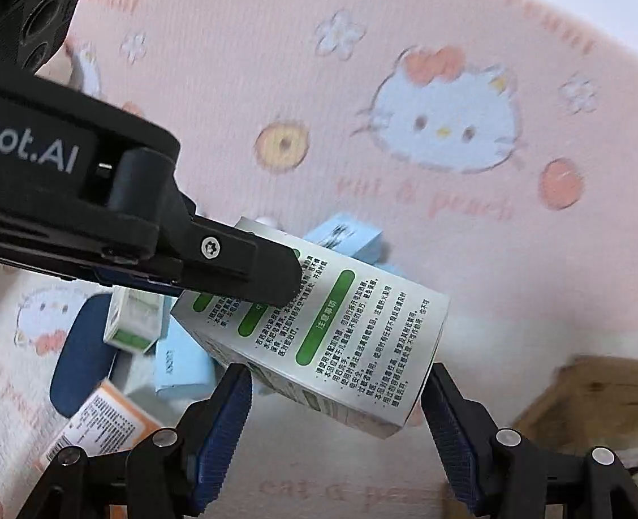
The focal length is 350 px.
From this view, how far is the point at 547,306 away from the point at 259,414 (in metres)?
0.371

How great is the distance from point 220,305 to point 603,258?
0.570 m

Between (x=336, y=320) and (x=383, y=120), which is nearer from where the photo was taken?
(x=336, y=320)

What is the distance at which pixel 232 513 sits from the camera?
0.222 metres

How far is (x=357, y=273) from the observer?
126mm

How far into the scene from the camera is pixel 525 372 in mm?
313

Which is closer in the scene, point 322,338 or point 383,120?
point 322,338

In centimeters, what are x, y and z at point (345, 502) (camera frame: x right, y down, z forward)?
(2.0, 19.6, 23.2)

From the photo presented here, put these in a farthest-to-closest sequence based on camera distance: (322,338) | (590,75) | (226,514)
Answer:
(590,75) > (226,514) > (322,338)

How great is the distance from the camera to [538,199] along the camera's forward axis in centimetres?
43.2

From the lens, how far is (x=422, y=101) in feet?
1.331

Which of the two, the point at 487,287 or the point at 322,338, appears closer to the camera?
the point at 322,338

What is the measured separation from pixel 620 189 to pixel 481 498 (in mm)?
599

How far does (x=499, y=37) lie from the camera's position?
1.163 ft

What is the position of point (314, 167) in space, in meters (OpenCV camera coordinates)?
(-0.007, -0.119, 0.442)

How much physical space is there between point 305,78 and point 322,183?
14.1 cm

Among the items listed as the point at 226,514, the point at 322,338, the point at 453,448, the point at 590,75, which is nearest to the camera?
the point at 453,448

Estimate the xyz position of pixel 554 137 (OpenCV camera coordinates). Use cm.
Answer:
(34.5, -18.5, 40.5)

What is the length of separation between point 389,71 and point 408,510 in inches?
18.70

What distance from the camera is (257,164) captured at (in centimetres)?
44.5

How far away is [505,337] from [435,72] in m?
0.342

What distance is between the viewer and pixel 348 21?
1.181 ft

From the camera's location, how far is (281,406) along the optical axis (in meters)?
0.302
